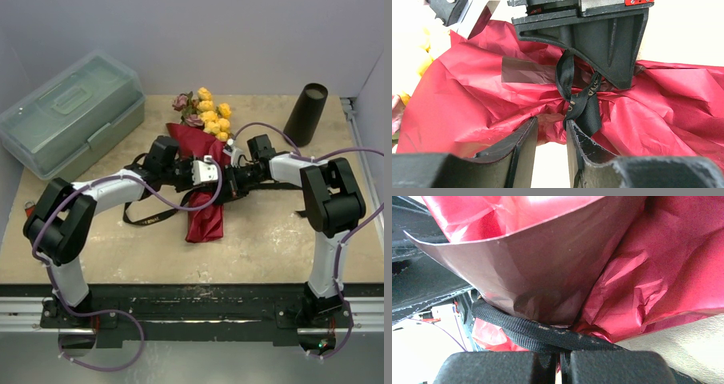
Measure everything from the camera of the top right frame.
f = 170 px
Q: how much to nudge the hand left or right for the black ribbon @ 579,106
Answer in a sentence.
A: For the fingers to line up with the black ribbon @ 579,106, the hand should shift 0.024 meters right.
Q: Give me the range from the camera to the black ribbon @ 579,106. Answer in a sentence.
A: The range from the camera to the black ribbon @ 579,106 is 0.138 meters.
